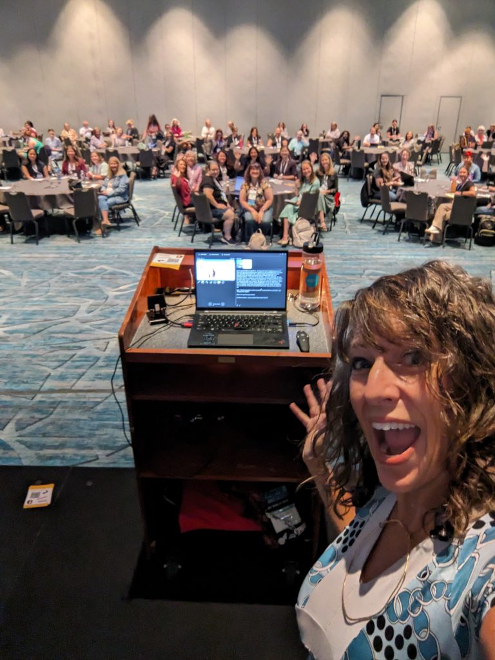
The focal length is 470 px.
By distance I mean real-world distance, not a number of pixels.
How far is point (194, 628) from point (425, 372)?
192 centimetres

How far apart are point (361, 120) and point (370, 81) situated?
1371 millimetres

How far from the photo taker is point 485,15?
16.6m

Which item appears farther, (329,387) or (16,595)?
(16,595)

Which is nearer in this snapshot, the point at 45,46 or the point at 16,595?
the point at 16,595

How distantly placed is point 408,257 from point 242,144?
9864 millimetres

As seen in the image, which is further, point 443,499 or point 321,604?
point 321,604

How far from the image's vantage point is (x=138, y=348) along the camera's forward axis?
6.86 ft

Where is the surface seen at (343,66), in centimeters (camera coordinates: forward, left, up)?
(1773, -361, 994)

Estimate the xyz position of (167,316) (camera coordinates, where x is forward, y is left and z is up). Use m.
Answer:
(2.45, 0.42, 0.07)

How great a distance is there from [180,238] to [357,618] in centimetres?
743

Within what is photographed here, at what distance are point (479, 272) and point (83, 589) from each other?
20.3 ft

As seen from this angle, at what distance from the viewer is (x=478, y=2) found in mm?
16453

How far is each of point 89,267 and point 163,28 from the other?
14.5 m

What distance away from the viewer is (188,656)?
82.5 inches

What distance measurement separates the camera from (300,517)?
2518mm

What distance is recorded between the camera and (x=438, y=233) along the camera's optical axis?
7824 millimetres

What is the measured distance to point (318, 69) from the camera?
704 inches

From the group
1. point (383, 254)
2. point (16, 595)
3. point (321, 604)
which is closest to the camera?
point (321, 604)

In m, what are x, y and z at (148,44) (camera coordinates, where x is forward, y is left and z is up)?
(17.36, 3.65, 10.54)

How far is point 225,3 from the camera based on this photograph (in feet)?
55.4

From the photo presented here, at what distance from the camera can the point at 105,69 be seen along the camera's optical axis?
17766 mm

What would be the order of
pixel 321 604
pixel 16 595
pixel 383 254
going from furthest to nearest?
pixel 383 254 > pixel 16 595 > pixel 321 604
